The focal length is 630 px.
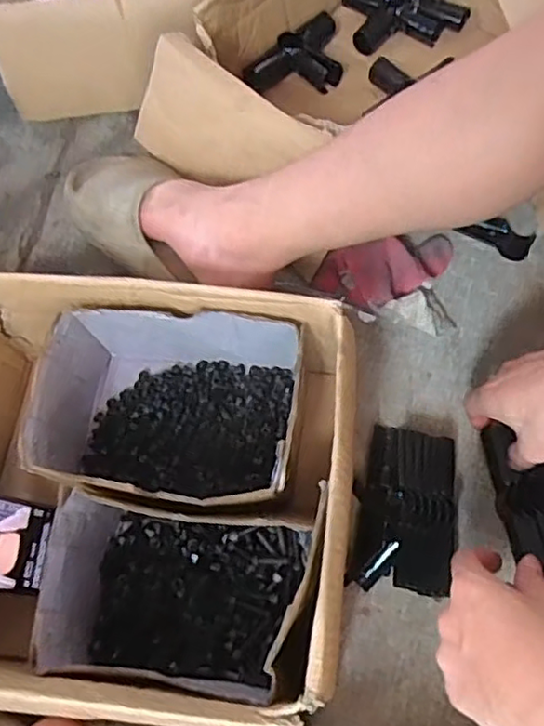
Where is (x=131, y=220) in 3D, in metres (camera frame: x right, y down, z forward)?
(-0.131, -0.136, 0.608)

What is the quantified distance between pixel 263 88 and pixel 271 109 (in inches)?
8.36

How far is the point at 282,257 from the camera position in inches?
21.99

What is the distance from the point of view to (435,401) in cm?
59.5

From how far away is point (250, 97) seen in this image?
590mm

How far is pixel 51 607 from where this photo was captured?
0.470 meters

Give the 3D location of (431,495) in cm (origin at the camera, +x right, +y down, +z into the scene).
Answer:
(13.6, 11.1, 52.9)

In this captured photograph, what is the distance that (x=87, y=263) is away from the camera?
2.284 ft

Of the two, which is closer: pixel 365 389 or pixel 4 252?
pixel 365 389

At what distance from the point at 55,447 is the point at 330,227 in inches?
11.56

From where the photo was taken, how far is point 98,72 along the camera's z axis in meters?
0.738

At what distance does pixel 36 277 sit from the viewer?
0.533 meters

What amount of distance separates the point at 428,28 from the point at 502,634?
689mm

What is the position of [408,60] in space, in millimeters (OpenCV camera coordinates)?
(169, -372, 758)

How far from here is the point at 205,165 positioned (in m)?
0.650

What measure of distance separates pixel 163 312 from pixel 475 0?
56.9 cm

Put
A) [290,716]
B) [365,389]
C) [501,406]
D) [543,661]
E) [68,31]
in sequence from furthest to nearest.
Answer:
[68,31]
[365,389]
[501,406]
[290,716]
[543,661]

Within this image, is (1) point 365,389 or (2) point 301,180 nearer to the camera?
(2) point 301,180

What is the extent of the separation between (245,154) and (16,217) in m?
0.293

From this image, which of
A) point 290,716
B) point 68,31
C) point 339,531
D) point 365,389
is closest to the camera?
point 290,716

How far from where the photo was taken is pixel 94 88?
755mm

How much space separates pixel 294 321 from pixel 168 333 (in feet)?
0.387

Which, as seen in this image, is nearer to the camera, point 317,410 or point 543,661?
point 543,661
